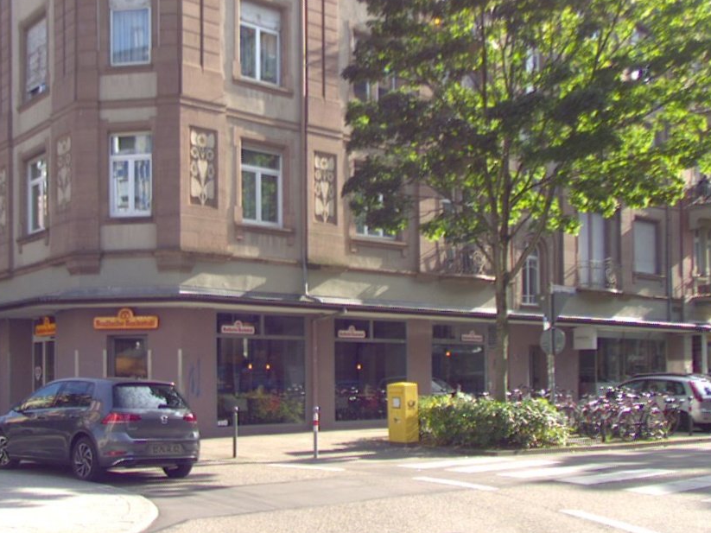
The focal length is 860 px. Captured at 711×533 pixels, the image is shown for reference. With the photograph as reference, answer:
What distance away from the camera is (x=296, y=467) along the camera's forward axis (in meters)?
15.0

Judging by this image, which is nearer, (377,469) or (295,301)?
(377,469)

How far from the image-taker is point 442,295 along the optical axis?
26.3 metres

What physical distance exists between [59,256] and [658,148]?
1325 cm

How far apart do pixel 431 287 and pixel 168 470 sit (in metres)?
15.8

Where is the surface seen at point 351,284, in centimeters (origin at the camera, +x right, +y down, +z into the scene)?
(-18, 49, 2355)

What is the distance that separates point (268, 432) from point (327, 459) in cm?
465

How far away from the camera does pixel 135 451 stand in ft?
34.8

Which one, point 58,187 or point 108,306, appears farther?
point 58,187

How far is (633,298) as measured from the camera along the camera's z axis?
33.5m

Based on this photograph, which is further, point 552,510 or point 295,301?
point 295,301

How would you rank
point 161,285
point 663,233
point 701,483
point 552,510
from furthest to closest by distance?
point 663,233
point 161,285
point 701,483
point 552,510

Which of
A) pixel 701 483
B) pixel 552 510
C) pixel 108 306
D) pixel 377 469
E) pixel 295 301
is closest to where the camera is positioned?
pixel 552 510

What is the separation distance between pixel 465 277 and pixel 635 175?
9.35 m

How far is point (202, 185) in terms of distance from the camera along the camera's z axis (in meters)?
20.3

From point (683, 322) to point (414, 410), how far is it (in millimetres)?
21044

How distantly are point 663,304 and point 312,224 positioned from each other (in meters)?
18.0

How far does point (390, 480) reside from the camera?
41.9 ft

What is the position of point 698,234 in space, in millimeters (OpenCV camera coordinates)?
(13429, -1090, 37930)

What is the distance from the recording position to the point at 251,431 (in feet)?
67.3

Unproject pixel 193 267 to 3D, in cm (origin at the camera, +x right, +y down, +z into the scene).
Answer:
(-378, -1, 1981)

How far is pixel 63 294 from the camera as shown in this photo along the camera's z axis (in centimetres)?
2013

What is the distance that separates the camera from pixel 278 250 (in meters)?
21.9
